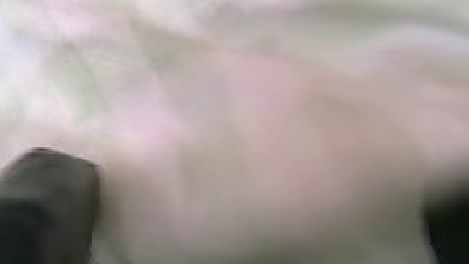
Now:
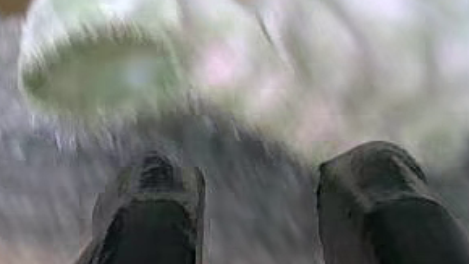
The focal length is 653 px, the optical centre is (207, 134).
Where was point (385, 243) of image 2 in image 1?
on the gripper
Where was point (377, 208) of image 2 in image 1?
on the gripper
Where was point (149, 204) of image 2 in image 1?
on the gripper
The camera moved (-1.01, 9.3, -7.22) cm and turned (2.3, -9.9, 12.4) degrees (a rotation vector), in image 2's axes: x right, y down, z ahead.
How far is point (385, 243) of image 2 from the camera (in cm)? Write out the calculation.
Same point in image 1: it moves with the camera, so can't triangulate
Estimated depth ≈ 6.9 cm
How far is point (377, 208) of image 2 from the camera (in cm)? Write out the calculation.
Same point in image 1: it moves with the camera, so can't triangulate
Estimated depth ≈ 7.6 cm
